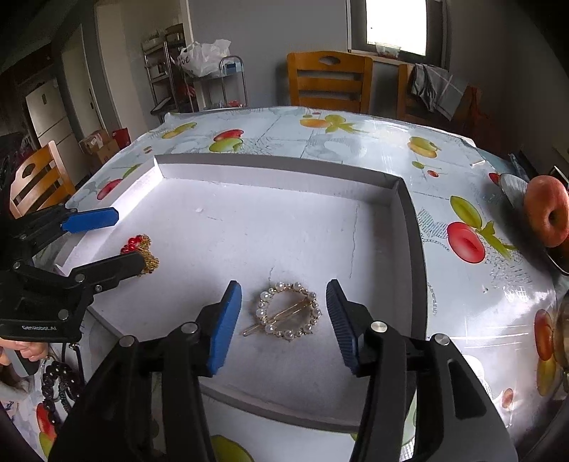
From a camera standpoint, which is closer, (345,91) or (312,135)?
(312,135)

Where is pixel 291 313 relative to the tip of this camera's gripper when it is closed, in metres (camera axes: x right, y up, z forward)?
(0.005, -0.015, 0.004)

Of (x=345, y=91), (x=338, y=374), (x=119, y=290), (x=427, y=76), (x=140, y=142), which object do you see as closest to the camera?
(x=338, y=374)

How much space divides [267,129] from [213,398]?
0.38 meters

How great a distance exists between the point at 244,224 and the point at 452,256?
195mm

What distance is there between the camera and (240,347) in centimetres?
12.2

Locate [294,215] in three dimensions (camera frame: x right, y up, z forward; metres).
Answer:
(0.012, 0.016, 0.196)

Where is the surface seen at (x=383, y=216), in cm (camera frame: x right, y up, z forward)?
(9.3, 1.6, 18.6)

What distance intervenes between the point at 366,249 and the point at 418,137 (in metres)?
0.32

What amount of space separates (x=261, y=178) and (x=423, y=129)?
0.38 meters

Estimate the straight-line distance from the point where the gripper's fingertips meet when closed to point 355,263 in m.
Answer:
0.06

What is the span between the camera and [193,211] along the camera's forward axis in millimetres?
212

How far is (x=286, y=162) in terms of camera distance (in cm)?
20.4

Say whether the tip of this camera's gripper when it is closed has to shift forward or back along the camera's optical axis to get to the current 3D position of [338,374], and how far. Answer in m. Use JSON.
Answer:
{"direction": "back", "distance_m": 0.023}

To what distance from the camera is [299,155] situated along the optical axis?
10.97 inches

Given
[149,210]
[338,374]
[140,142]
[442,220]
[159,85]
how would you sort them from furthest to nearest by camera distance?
[159,85]
[140,142]
[149,210]
[442,220]
[338,374]

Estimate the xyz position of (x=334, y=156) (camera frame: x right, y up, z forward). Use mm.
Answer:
(70, 103, 276)

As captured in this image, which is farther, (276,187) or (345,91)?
(345,91)

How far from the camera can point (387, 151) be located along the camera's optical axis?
283 mm

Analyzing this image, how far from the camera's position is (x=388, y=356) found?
0.06m

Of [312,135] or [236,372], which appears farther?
[312,135]

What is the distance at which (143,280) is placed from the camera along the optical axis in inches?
6.21

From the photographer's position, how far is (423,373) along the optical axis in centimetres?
5.9

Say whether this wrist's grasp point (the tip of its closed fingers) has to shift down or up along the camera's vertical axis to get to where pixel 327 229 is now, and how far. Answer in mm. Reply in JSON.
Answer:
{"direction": "up", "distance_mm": 39}

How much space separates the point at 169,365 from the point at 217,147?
0.32m

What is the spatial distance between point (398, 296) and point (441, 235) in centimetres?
9.6

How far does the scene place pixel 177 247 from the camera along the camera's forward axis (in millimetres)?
180
